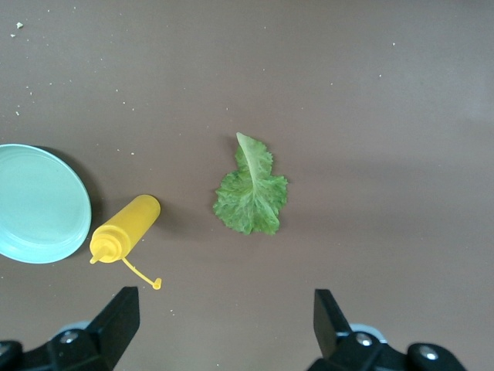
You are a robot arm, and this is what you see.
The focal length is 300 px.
Input: After a 90-degree clockwise rotation of the image, is the green lettuce leaf positioned above or below the yellow squeeze bottle at (113, 239)?
Output: below
Input: Suppose someone exchanges the positions of the green lettuce leaf and the yellow squeeze bottle at (113, 239); where would the yellow squeeze bottle at (113, 239) sit relative to the green lettuce leaf in the photo, left or right?
Output: right
